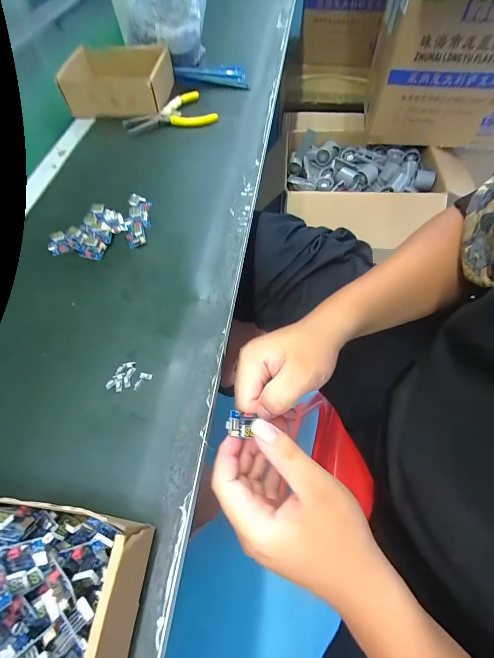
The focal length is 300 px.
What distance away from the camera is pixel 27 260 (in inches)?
15.23

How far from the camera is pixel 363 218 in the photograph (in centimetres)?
102.1

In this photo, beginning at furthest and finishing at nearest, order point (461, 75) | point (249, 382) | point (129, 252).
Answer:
point (461, 75) > point (129, 252) > point (249, 382)

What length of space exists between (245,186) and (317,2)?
4.914 feet

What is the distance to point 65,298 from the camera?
1.104 ft

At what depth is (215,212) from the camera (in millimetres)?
408

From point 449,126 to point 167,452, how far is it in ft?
4.170

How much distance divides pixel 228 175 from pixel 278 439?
39.3cm

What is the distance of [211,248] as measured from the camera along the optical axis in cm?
37.1

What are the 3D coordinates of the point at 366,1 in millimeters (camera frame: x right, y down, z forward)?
(491, -1342, 1221)

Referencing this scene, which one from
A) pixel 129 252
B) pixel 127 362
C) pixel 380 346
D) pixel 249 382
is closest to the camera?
pixel 249 382

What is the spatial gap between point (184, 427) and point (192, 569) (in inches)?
43.75

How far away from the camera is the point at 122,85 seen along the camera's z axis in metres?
0.501

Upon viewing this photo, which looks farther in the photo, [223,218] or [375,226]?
[375,226]

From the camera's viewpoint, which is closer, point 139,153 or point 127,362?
point 127,362

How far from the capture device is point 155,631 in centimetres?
20.0

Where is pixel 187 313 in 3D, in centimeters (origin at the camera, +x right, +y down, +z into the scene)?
(-6.5, -1.7, 32.5)

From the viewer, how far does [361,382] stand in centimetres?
42.8

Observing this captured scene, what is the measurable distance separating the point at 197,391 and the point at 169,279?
0.464 feet

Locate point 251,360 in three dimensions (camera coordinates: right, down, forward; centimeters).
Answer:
(0.4, 2.8, 26.0)

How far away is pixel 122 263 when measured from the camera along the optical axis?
1.192ft

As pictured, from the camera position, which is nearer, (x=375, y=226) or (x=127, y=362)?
(x=127, y=362)

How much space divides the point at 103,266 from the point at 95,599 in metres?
0.310
